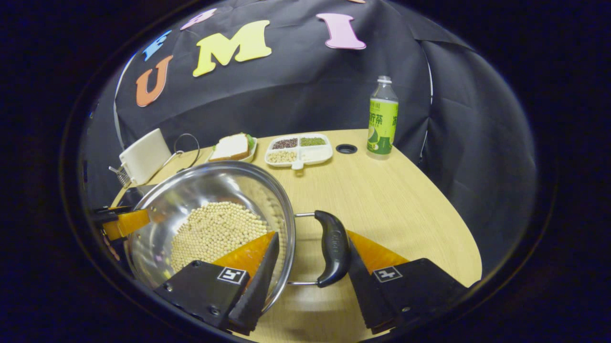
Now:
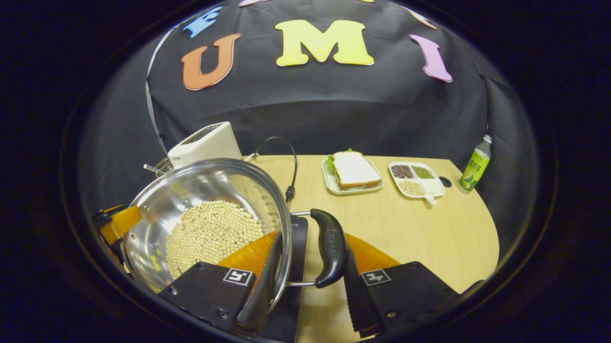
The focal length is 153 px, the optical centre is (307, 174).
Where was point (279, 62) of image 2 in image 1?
[194, 73]
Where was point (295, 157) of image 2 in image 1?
[200, 149]
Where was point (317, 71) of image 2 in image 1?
[223, 73]
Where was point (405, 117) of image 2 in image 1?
[310, 95]
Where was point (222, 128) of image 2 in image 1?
[151, 134]
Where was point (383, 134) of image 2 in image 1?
[289, 115]
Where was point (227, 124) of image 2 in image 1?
[157, 130]
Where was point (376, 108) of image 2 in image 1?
[276, 92]
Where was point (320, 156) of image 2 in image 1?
hidden
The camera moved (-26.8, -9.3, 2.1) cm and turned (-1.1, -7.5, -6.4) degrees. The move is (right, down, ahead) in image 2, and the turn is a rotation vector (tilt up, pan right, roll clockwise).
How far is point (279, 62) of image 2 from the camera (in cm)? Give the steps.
Same point in image 1: (194, 73)
Lens distortion: too large to triangulate
Depth by eye ≈ 39.8 cm
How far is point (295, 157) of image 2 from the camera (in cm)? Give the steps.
Same point in image 1: (200, 149)
Lens distortion: too large to triangulate
Depth by eye ≈ 47.1 cm
